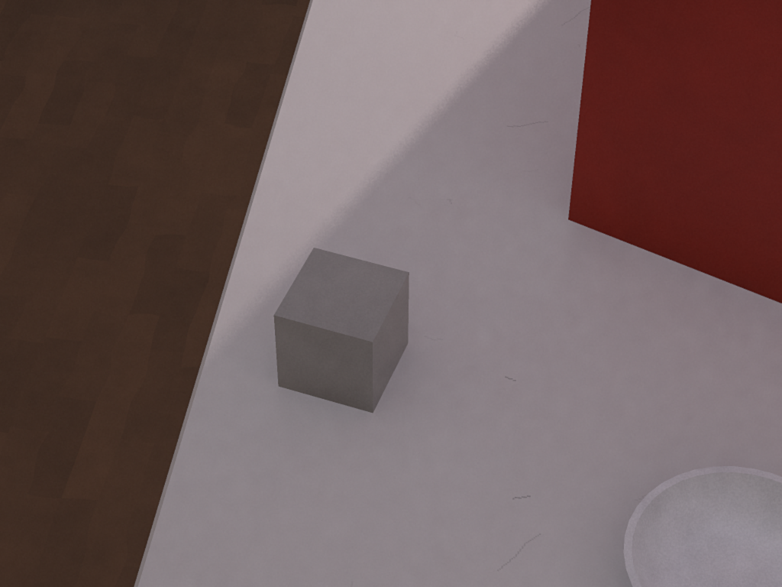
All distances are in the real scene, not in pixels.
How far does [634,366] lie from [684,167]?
8.8cm

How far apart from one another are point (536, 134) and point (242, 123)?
1313mm

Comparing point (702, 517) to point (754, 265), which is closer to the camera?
point (702, 517)

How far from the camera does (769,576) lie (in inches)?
25.03

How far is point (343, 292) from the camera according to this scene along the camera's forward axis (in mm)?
688

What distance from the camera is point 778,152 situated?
694 mm

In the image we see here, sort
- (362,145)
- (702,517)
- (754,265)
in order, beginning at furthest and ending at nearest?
(362,145) → (754,265) → (702,517)

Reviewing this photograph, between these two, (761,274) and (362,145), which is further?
(362,145)

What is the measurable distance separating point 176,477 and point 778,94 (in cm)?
28.3

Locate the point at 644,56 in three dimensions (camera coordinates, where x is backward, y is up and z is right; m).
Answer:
(-0.700, 0.098, 0.105)

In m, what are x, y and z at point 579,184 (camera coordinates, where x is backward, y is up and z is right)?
(-0.765, 0.049, 0.085)

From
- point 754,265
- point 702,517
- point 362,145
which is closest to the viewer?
point 702,517

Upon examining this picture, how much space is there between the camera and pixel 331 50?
87.4 cm

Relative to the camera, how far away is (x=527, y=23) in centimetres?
89.2

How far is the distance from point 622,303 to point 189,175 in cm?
134.6

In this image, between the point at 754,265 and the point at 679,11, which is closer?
the point at 679,11

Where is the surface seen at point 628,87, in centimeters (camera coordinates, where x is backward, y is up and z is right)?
(-71.5, 8.7, 10.0)

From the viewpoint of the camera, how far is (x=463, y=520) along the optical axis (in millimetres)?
659

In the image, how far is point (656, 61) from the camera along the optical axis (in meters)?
0.699

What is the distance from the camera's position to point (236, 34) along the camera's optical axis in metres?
2.241

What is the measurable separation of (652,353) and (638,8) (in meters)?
0.145

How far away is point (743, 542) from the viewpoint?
2.123 feet

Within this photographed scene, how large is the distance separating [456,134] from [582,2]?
0.131 metres
